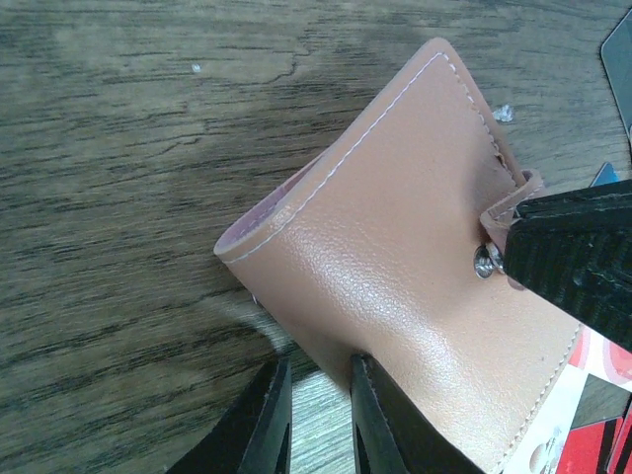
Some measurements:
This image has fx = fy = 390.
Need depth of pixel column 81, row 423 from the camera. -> Somewhere near 3.1 inches.
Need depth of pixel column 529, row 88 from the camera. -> Somewhere near 5.0 inches.
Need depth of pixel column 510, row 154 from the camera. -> Somewhere near 4.0 inches.
